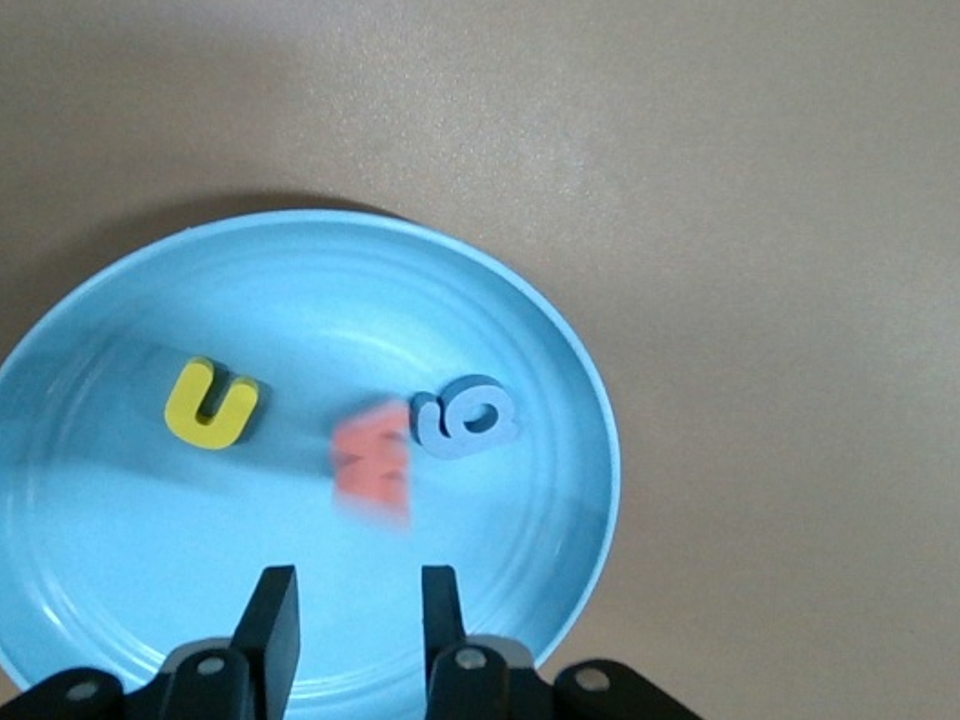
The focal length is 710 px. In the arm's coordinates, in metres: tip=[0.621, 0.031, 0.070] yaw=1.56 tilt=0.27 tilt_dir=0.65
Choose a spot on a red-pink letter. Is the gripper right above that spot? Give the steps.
Red-pink letter: pixel (373, 459)
Spot straight below the gripper: (334, 464)
Offset right in the picture: about 0.013 m
Offset up in the picture: about 0.000 m
Picture right, in the arm's axes = (cos(yaw), sin(yaw)) = (cos(1.56), sin(1.56)) = (0.011, 1.000)
Picture up, in the arm's axes = (-sin(yaw), cos(yaw)) = (-1.000, 0.011)
Move = offset right * picture right + offset up * picture up = 0.013 * (0.011, 1.000) + 0.000 * (-1.000, 0.011) = (0.000, 0.013) m
New position = tip + move = (0.621, 0.031) + (0.000, 0.013) = (0.621, 0.044) m
Distance to move = sqrt(0.000^2 + 0.013^2) = 0.013 m
Lined up (within 0.02 m)? 0.013 < 0.02, so yes
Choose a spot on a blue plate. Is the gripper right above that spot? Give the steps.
Blue plate: pixel (40, 508)
Spot straight below the gripper: (334, 464)
Offset right in the picture: about -0.087 m
Offset up in the picture: about -0.002 m
Picture right, in the arm's axes = (cos(yaw), sin(yaw)) = (cos(1.56), sin(1.56)) = (0.011, 1.000)
Picture up, in the arm's axes = (-sin(yaw), cos(yaw)) = (-1.000, 0.011)
Move = offset right * picture right + offset up * picture up = -0.087 * (0.011, 1.000) + (-0.002) * (-1.000, 0.011) = (0.001, -0.087) m
New position = tip + move = (0.621, 0.031) + (0.001, -0.087) = (0.622, -0.056) m
Distance to move = sqrt(0.001^2 + (-0.087)^2) = 0.087 m
Lined up (within 0.02 m)? 0.087 >= 0.02, so no
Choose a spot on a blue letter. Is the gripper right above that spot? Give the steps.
Blue letter: pixel (464, 420)
Spot straight below the gripper: (334, 464)
Offset right in the picture: about 0.043 m
Offset up in the picture: about 0.012 m
Picture right, in the arm's axes = (cos(yaw), sin(yaw)) = (cos(1.56), sin(1.56)) = (0.011, 1.000)
Picture up, in the arm's axes = (-sin(yaw), cos(yaw)) = (-1.000, 0.011)
Move = offset right * picture right + offset up * picture up = 0.043 * (0.011, 1.000) + 0.012 * (-1.000, 0.011) = (-0.012, 0.043) m
New position = tip + move = (0.621, 0.031) + (-0.012, 0.043) = (0.609, 0.074) m
Distance to move = sqrt((-0.012)^2 + 0.043^2) = 0.045 m
Lined up (within 0.02 m)? 0.045 >= 0.02, so no
